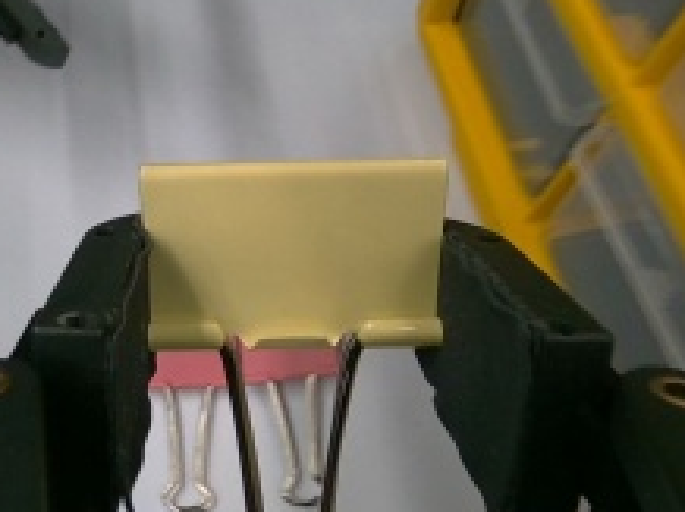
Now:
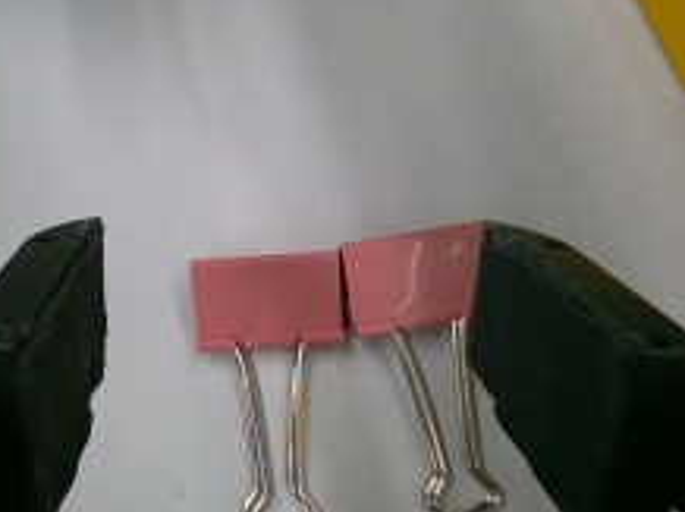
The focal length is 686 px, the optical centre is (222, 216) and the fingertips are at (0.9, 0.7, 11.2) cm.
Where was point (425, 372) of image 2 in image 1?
[291, 410]
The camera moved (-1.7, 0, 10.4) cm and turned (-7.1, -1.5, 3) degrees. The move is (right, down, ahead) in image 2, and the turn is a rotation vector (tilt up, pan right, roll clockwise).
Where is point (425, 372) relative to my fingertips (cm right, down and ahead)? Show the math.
Match in image 1: (291, 410)
Lens distortion: small
Without the rotation = (291, 410) rotated by (7.1, 1.5, -3) degrees = (315, 317)
Disparity in x = 315 - 425 = -110 px
Pixels from centre = 315 - 222 = 93 px
Depth = (focal length * move right - pixels from centre * move ahead) / disparity = (686 * (-1.7) - 93 * 10.4) / (-110) = (-1166.2 - 967.2) / (-110) = -2133.4 / (-110) = 19.4 cm
Right of the camera = (x - centre x) * depth / focal length = (425 - 222) * 19.4 / 686 = 5.7 cm
Down from the camera = (y - centre y) * depth / focal length = (372 - 216) * 19.4 / 686 = 4.4 cm
Offset = (right, down, depth) - fingertips = (5.7, 4.4, 19.4) - (0.9, 0.7, 11.2) = (4.8, 3.7, 8.2) cm
Would closing now pinch that exact spot? no
